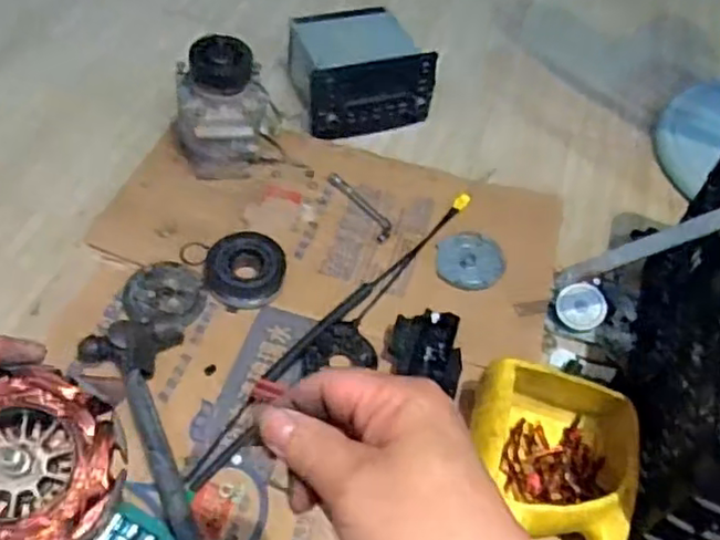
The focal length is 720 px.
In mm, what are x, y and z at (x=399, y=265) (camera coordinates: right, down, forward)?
(57, -7, 1035)

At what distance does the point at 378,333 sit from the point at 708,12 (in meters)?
1.12

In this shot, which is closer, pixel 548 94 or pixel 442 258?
pixel 442 258

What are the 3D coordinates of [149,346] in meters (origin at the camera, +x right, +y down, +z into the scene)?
(-0.253, 0.093, 0.870)

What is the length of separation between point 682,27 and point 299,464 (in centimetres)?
152.6

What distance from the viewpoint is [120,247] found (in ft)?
3.33

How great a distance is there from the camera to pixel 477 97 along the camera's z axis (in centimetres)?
126.0

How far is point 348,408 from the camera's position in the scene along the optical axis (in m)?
0.30

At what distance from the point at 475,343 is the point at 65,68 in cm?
86.5

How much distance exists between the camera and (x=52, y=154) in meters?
1.14

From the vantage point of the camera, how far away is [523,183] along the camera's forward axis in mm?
1161

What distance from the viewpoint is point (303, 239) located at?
104.5 cm

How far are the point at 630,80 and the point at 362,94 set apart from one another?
23.40 inches

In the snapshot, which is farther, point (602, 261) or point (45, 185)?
point (45, 185)

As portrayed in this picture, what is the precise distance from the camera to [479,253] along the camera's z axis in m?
1.04

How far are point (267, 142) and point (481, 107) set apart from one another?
374 millimetres

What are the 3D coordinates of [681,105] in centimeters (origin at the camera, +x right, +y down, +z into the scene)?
(59.7, -30.5, 134.0)

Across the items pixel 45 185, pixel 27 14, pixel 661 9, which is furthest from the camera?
pixel 661 9

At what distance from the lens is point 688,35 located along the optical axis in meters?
1.50

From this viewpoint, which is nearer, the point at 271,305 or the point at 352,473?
the point at 352,473

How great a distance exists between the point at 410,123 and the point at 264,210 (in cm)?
31.0

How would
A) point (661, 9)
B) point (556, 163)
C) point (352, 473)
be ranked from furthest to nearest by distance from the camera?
point (661, 9) → point (556, 163) → point (352, 473)

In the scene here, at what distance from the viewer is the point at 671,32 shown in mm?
1507
